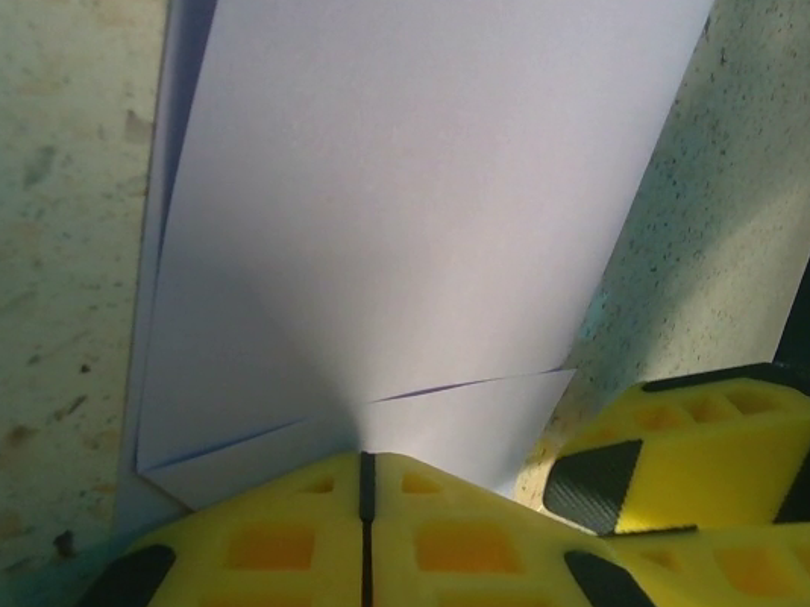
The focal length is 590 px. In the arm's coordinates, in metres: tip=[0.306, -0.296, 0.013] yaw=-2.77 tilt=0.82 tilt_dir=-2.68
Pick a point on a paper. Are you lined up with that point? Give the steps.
Paper: pixel (436, 93)
Going straight down, the gripper lands at: (355, 476)
Gap right in the image ≈ 0.014 m
Gap up in the image ≈ 0.058 m
Image right, in the arm's axes = (cos(yaw), sin(yaw)) = (cos(-2.77), sin(-2.77)) = (-0.932, -0.363)
Image up, in the arm's axes = (-sin(yaw), cos(yaw)) = (0.363, -0.932)
Move = gap right × image right + gap up × image up = 0.014 × (-0.932, -0.363) + 0.058 × (0.363, -0.932) = (0.008, -0.059) m
New position = tip + move = (0.306, -0.296) + (0.008, -0.059) = (0.314, -0.355) m
Distance to move = √(0.008² + (-0.059)²) = 0.060 m
Lined up (within 0.02 m)? 0.060 ≥ 0.02, so no
